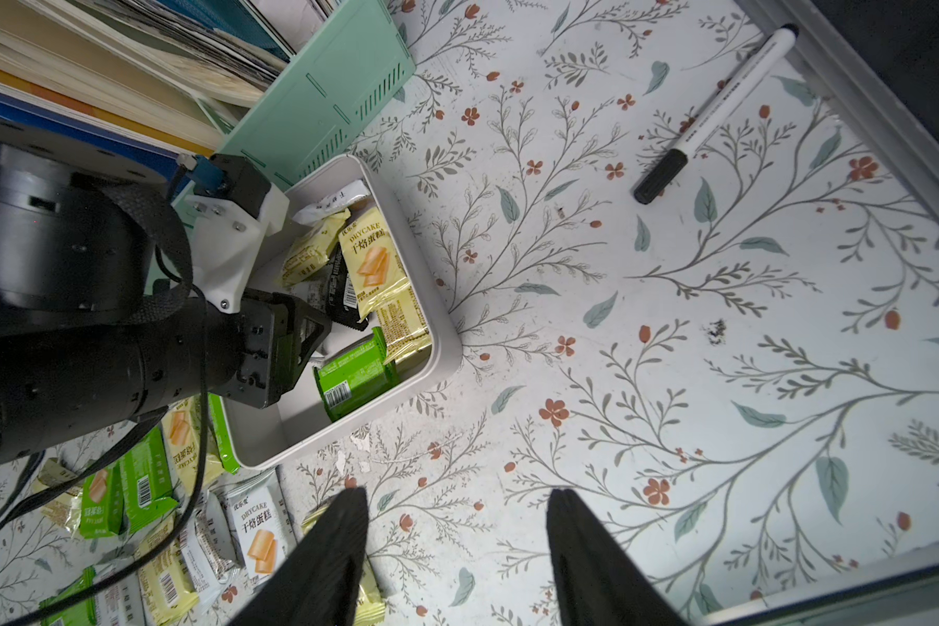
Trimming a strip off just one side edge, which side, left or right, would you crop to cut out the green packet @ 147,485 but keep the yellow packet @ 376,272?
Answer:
Left.
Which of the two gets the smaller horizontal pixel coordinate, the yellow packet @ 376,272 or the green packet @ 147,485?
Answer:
The green packet.
